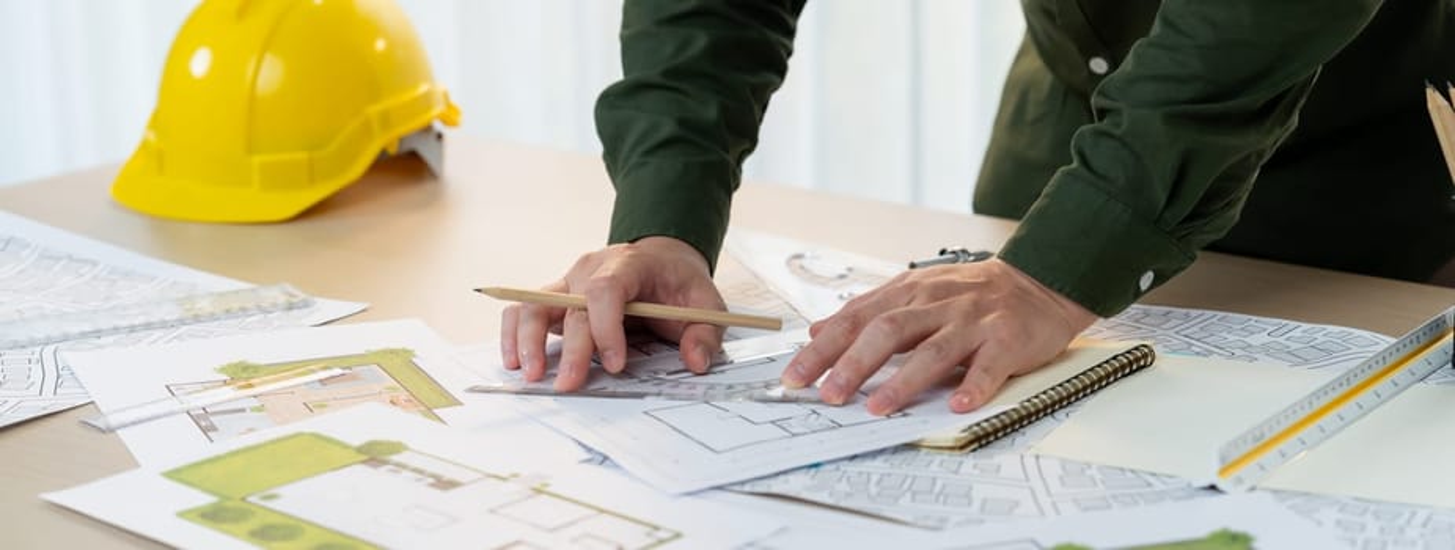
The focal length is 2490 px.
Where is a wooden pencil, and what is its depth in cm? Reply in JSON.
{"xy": [635, 308], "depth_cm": 146.3}
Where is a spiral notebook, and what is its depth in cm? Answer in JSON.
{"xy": [1044, 401], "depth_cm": 134.2}
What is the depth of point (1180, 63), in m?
1.444
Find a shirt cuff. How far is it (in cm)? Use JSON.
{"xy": [1092, 247], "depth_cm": 144.0}
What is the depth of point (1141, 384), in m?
1.386
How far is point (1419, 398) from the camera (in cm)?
135.6
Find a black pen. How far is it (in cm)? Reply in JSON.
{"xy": [952, 256], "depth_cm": 160.9}
